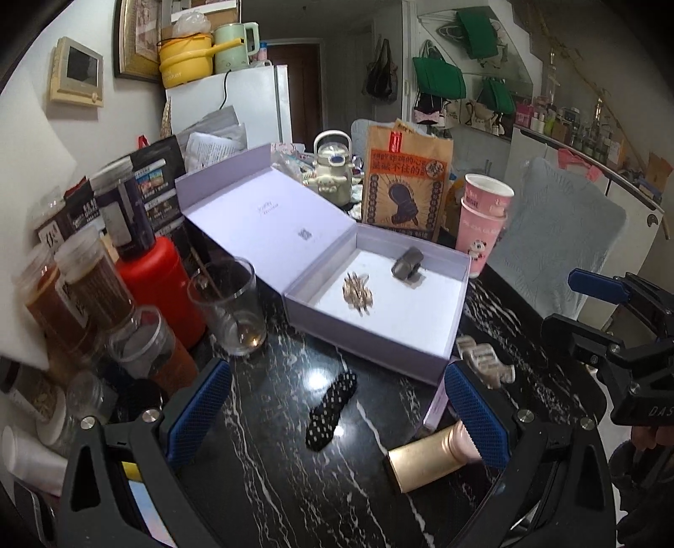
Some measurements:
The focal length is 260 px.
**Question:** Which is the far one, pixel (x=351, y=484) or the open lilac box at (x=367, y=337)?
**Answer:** The open lilac box at (x=367, y=337).

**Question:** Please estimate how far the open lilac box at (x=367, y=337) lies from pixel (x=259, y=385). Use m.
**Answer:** 0.149 m.

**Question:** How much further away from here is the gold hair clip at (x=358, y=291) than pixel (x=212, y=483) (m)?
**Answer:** 0.192 m.

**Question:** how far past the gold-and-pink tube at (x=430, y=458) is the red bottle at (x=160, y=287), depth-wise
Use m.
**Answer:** 0.069 m.

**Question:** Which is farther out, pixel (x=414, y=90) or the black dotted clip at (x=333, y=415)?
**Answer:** Pixel (x=414, y=90).

